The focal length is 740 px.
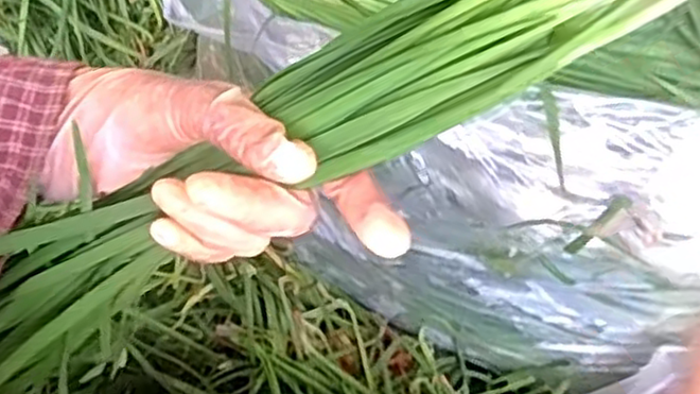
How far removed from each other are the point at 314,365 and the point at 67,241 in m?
0.439

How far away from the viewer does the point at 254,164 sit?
0.285 m

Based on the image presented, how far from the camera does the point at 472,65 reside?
0.277 m

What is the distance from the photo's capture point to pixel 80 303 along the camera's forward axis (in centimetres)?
32.8

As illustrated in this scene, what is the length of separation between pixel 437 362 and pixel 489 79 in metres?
0.518

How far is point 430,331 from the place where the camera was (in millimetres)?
751

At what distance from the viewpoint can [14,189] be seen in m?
0.314

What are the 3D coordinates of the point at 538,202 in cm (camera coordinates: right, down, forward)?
(12.6, 0.0, 57.3)

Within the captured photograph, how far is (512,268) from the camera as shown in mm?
635

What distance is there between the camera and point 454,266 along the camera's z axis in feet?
2.160

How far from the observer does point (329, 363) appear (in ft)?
2.390

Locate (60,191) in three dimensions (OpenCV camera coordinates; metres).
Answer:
(-0.136, -0.001, 0.330)

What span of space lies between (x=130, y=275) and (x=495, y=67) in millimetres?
179

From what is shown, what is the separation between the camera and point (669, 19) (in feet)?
1.819

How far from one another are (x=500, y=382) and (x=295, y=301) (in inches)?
7.83

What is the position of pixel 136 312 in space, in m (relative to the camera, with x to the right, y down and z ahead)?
(-0.203, 0.109, 0.685)
